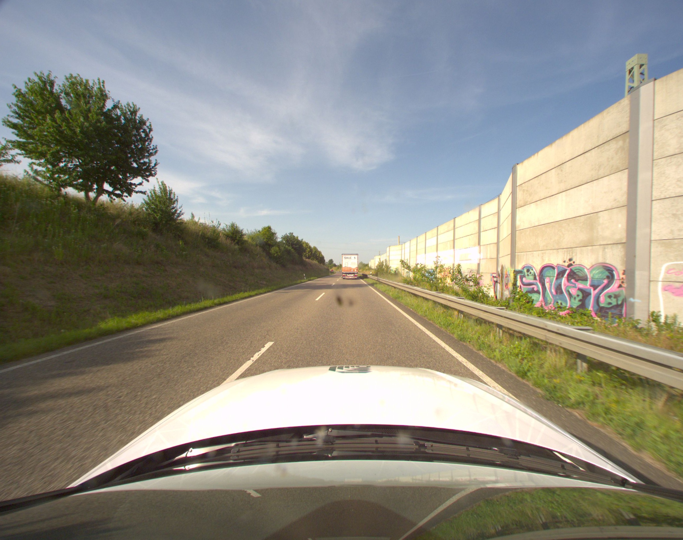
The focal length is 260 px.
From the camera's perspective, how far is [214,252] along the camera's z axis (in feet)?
83.4

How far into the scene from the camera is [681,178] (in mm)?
6041

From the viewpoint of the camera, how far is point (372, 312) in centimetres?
918

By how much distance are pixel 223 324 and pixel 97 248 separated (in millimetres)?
9860

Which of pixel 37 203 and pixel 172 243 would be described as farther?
pixel 172 243

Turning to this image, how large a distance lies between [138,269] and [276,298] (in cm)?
705

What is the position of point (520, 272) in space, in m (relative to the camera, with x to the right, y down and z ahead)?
(7.76, 0.18, 11.39)

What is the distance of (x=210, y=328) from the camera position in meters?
6.75

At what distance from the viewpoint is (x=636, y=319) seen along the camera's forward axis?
6.25m

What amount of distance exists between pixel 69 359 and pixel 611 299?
12.8 m

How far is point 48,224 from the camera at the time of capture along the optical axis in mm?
11446

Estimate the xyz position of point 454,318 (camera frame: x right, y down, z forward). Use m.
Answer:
(3.28, 1.49, 7.78)

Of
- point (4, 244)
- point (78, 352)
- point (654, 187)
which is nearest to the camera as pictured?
point (78, 352)

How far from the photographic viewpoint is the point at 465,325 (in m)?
6.44

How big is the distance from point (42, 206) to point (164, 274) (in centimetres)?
592

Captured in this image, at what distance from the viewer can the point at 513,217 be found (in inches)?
466

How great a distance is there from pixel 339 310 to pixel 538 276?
8.08 m

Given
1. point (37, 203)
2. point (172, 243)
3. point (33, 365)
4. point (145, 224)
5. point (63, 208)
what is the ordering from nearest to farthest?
point (33, 365) < point (37, 203) < point (63, 208) < point (145, 224) < point (172, 243)

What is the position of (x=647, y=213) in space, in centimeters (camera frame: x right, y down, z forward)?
(767, -138, 650)

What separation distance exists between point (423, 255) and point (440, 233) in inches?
299

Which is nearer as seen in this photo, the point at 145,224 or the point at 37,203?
the point at 37,203

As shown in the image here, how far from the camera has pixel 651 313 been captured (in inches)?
252

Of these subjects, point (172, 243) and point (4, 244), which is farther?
point (172, 243)
